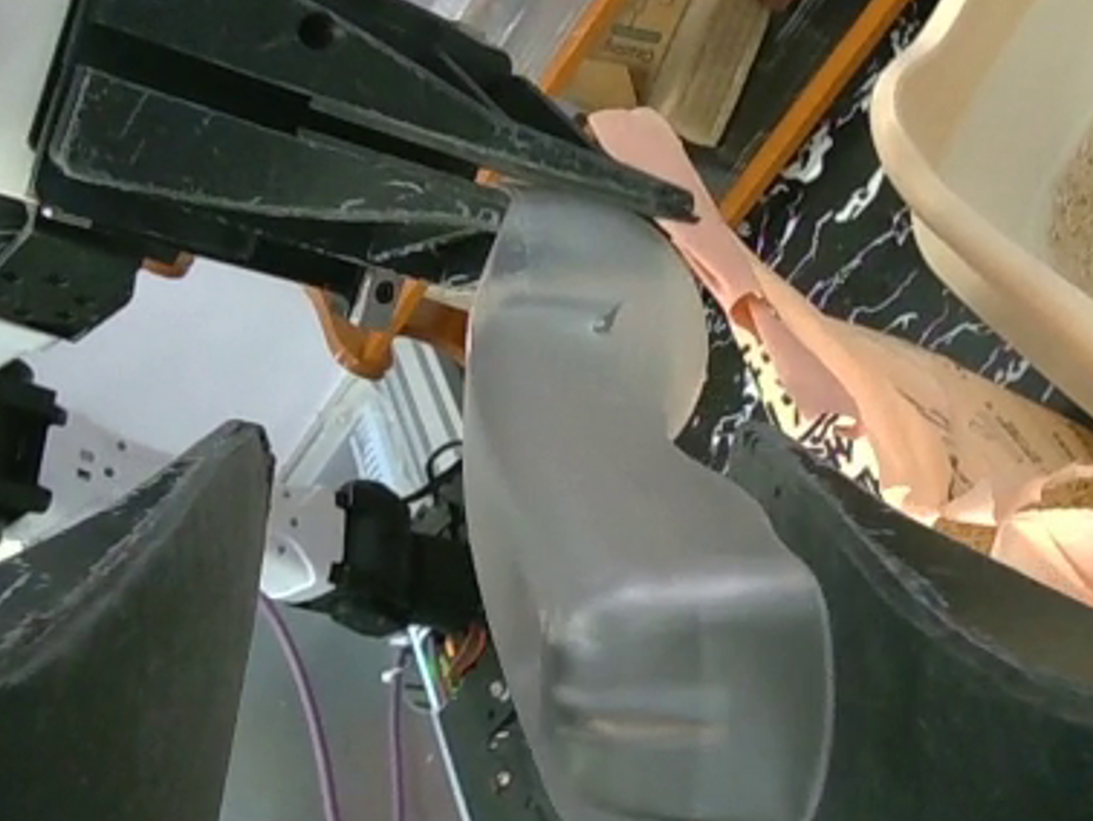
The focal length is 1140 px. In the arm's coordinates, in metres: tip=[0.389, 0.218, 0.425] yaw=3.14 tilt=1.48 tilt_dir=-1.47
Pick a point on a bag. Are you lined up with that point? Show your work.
Bag: pixel (1007, 475)
Spot straight below the gripper: (506, 445)
Gap right in the image ≈ -0.042 m, after correcting for the viewing angle (in raw pixels, the point is right of the landing spot)
Gap up in the image ≈ 0.077 m, after correcting for the viewing angle (in raw pixels, the point is below the landing spot)
Image right, in the arm's axes = (cos(yaw), sin(yaw)) = (cos(3.14), sin(3.14)) = (-1.000, 0.002)
Image up, in the arm's axes = (-sin(yaw), cos(yaw)) = (-0.002, -1.000)
Move = gap right × image right + gap up × image up = -0.042 × (-1.000, 0.002) + 0.077 × (-0.002, -1.000) = (0.042, -0.077) m
Goal = tip + move = (0.389, 0.218) + (0.042, -0.077) = (0.431, 0.141) m
Length of the move = √(0.042² + (-0.077)²) = 0.088 m
Lined up (within 0.02 m)? 0.088 ≥ 0.02, so no
